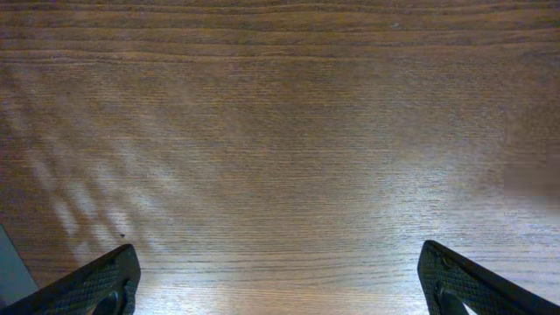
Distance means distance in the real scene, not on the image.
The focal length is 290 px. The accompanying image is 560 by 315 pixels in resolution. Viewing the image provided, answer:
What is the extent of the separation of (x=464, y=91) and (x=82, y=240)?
0.28 m

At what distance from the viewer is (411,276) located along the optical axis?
0.21 metres

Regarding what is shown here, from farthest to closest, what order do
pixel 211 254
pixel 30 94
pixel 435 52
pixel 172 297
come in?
1. pixel 172 297
2. pixel 211 254
3. pixel 30 94
4. pixel 435 52

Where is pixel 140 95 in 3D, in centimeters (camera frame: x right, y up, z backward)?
(-8.2, 3.6, -16.4)

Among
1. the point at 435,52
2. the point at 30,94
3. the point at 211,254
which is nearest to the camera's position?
the point at 435,52

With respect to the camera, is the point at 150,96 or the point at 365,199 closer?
the point at 150,96

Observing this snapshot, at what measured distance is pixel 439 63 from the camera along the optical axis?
148 millimetres

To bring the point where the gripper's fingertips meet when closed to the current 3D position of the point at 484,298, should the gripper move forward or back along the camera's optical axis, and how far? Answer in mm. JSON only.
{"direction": "back", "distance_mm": 29}

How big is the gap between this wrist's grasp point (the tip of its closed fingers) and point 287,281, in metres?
0.14

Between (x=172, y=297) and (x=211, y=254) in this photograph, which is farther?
(x=172, y=297)

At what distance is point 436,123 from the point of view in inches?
6.39

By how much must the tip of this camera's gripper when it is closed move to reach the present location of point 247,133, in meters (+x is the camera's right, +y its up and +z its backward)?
(-0.019, 0.049, -0.076)

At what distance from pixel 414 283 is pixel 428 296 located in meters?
0.15

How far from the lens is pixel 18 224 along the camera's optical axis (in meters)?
0.21

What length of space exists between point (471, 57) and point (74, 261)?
1.008 feet

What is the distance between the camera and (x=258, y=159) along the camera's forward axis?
0.18m

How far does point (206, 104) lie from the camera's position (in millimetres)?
165

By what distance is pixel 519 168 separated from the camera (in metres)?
0.17

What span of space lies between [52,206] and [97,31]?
0.13 meters

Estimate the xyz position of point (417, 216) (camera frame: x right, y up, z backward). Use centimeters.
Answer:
(9.2, -3.9, -19.0)

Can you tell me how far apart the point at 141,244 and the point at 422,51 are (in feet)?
0.74

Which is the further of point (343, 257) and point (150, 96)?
point (343, 257)

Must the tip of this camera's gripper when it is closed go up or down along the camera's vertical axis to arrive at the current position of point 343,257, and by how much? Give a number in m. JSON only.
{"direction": "down", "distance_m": 0.040}

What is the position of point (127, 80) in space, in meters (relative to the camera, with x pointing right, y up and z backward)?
(-0.088, 0.044, -0.161)

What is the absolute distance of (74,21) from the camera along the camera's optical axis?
0.488 feet

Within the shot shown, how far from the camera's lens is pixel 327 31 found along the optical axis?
0.475 ft

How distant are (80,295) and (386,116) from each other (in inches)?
6.10
